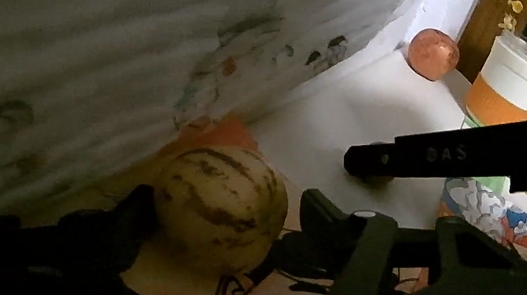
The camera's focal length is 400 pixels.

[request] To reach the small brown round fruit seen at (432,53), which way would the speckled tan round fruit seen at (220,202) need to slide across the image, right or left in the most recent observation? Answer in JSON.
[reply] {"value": "right"}
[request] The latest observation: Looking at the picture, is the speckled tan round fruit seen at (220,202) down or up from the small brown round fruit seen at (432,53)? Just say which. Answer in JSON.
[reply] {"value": "down"}
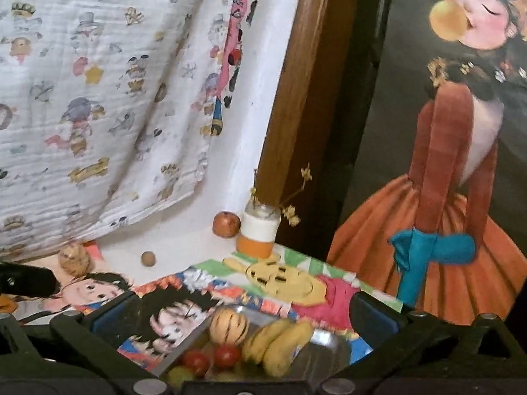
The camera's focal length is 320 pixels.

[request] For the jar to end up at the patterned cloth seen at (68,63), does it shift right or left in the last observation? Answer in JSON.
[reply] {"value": "left"}
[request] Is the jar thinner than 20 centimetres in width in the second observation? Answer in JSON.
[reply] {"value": true}
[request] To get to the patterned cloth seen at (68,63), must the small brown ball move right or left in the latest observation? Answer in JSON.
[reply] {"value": "left"}
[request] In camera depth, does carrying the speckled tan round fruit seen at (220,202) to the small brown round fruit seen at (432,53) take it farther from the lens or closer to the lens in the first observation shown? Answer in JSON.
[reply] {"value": "farther"}
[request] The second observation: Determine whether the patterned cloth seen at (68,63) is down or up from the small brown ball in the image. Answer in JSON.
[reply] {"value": "up"}
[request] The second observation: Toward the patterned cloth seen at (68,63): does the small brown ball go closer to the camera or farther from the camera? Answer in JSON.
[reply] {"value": "closer"}
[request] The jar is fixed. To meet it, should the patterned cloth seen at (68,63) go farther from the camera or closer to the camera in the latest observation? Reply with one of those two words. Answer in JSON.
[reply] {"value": "farther"}
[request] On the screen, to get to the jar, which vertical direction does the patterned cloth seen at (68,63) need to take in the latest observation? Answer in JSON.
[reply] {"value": "down"}
